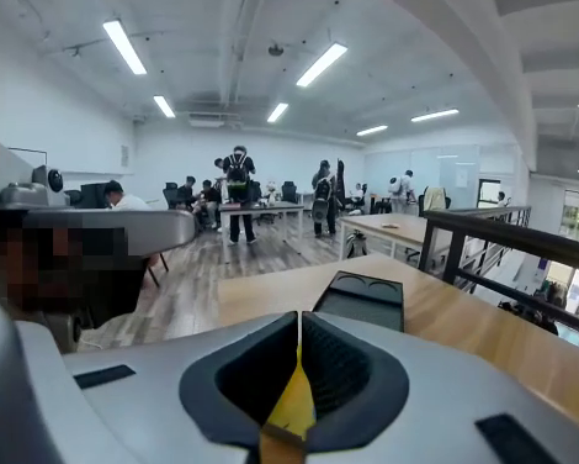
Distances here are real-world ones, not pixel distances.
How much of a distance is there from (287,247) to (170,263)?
1852mm

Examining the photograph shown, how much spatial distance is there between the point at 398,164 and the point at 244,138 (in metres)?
4.83

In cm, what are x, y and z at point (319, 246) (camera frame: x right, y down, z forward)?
(52.9, 25.1, 322.5)

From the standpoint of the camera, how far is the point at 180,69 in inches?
105.22

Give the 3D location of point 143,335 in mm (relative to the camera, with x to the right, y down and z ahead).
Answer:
(-1172, 826, 1186)

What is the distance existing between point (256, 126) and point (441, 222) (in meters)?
5.66

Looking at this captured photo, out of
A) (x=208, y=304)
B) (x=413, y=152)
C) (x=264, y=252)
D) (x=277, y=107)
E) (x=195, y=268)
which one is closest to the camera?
(x=208, y=304)

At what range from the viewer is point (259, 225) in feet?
15.41

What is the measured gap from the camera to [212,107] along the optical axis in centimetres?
436.4

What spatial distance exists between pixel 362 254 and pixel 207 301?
1.93m

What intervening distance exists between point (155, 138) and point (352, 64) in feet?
18.59

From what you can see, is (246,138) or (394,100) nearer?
(394,100)

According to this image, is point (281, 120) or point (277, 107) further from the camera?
point (281, 120)

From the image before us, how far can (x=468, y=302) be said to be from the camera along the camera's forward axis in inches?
17.59

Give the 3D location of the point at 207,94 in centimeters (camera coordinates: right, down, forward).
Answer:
(-213.4, -345.0, 386.0)

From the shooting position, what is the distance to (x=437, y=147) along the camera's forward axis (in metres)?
3.83

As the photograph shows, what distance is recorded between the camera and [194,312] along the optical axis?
1.54 meters

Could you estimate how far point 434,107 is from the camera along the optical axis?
3685 mm

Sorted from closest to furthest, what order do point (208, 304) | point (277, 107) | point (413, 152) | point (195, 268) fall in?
point (208, 304), point (195, 268), point (277, 107), point (413, 152)

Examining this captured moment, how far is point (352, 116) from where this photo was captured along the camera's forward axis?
5.44m

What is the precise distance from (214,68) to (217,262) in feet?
12.17

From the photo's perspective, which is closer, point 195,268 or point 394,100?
point 195,268

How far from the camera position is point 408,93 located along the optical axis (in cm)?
339.1
